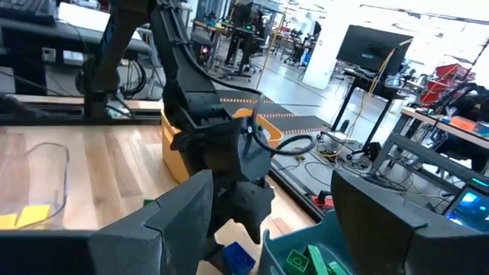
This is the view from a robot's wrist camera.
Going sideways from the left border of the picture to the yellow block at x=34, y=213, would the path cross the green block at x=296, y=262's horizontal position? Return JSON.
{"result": "no"}
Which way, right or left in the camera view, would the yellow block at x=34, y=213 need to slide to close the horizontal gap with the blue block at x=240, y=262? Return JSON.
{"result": "right"}
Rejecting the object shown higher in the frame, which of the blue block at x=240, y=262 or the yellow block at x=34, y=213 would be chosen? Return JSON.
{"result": "the blue block"}
